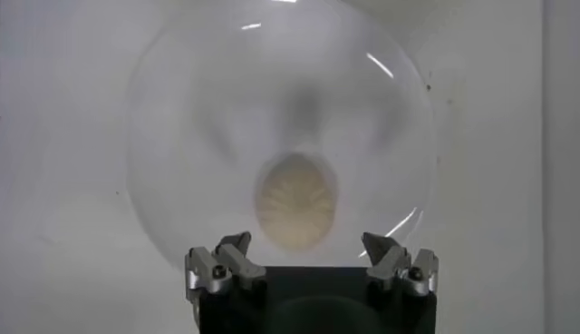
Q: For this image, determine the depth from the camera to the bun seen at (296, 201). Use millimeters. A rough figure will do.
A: 308 mm
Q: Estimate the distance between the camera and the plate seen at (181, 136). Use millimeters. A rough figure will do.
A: 292 mm
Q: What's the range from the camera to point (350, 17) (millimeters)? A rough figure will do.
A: 292 mm
